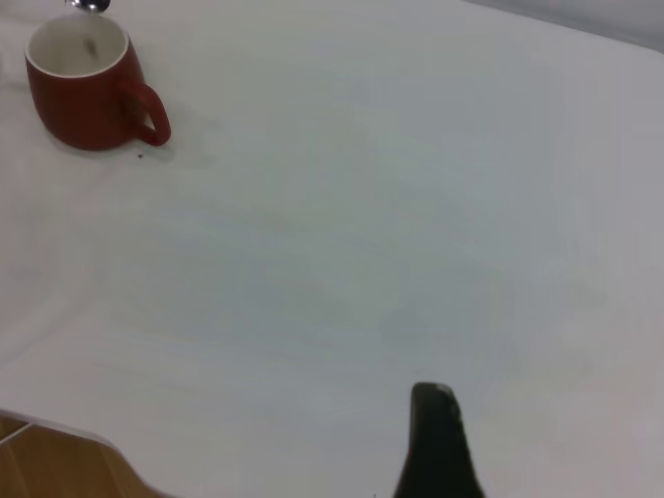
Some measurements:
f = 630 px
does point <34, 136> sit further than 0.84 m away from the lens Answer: No.
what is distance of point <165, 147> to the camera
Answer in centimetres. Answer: About 57.9 cm.
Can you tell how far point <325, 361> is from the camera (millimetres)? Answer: About 487 mm.
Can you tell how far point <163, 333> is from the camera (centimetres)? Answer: About 48.7 cm.
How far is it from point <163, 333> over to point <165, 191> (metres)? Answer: About 0.135 m.
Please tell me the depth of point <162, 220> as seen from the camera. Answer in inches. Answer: About 21.2 in.
